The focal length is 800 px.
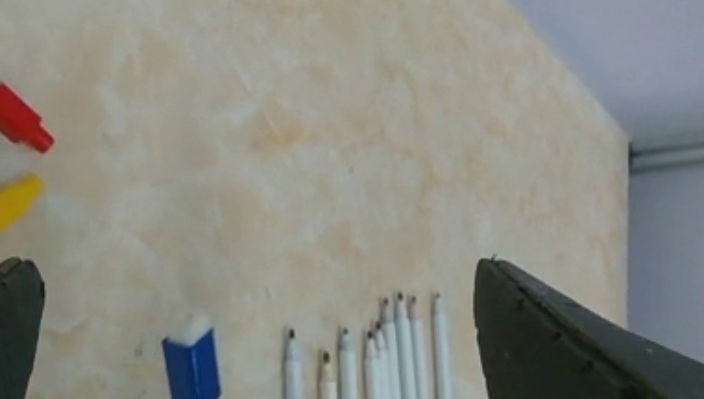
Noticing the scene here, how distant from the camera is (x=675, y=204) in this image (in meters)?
0.95

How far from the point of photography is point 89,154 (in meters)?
0.35

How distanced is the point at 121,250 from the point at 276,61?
15.8 cm

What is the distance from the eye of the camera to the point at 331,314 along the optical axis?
47.9 cm

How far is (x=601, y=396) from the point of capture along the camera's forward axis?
0.326 ft

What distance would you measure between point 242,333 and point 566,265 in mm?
419

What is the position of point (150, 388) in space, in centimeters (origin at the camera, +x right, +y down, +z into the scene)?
(-9.5, 8.8, 36.7)

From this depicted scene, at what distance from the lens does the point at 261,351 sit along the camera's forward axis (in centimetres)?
42.8

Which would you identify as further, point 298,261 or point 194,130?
point 298,261

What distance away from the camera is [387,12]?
1.850 ft

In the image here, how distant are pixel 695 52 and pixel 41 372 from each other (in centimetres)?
68.1

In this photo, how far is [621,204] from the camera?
88.6 centimetres

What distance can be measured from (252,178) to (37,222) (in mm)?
136

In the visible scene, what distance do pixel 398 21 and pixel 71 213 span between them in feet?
1.02

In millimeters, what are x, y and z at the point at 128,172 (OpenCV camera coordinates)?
(-107, -13, 369)

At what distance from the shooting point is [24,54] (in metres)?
0.33

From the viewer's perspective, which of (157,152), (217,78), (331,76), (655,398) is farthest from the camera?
(331,76)

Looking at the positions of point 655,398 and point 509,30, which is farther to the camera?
point 509,30

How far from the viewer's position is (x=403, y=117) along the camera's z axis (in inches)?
22.30

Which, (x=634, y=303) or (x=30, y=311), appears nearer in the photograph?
(x=30, y=311)

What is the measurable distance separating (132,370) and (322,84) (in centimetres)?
21.8

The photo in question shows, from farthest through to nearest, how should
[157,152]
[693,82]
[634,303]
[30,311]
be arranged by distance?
[634,303]
[693,82]
[157,152]
[30,311]

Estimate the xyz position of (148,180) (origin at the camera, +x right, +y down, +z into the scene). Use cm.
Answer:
(-9.9, -0.9, 37.8)
